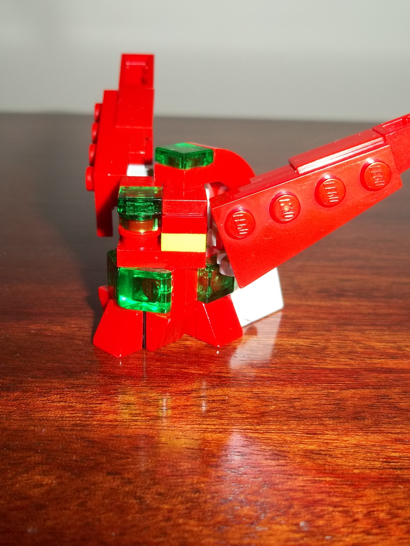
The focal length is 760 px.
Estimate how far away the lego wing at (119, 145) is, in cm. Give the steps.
Endpoints: (134, 53), (109, 236)
Physical size ≈ 4.1 cm
Size in pixels = √((134 - 109)² + (236 - 53)²) = 185 px
Depth = focal length × physical size / size in pixels = 760 × 4.1 / 185 = 16.8 cm
